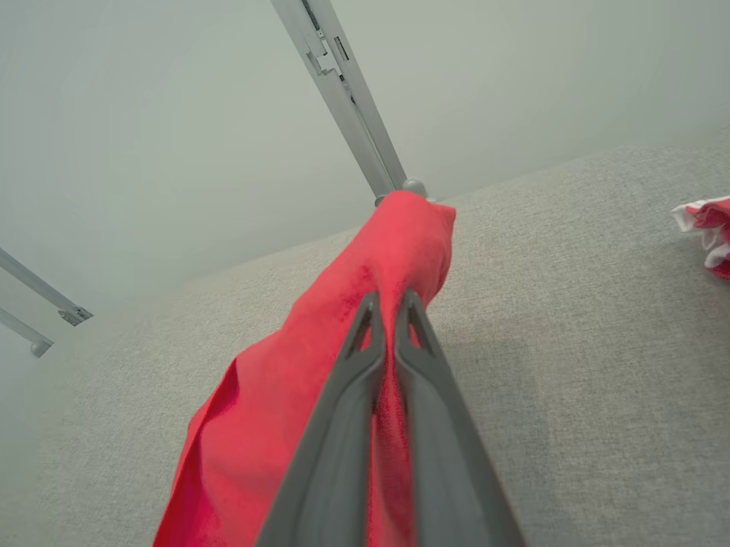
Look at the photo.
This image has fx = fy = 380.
d(the surface at (7, 356), the surface at (677, 232)) ... 1.357 m
d(the surface at (233, 160), the surface at (265, 300)) ... 0.441 m
d(the surface at (192, 121), the surface at (467, 364)) ... 0.671 m
the surface at (192, 121) depth value ... 0.676 m
the surface at (265, 300) camera depth ... 0.386 m
viewer distance to the surface at (233, 160) ... 0.721 m
farther from lens, the surface at (677, 232) or the surface at (7, 356) ... the surface at (7, 356)
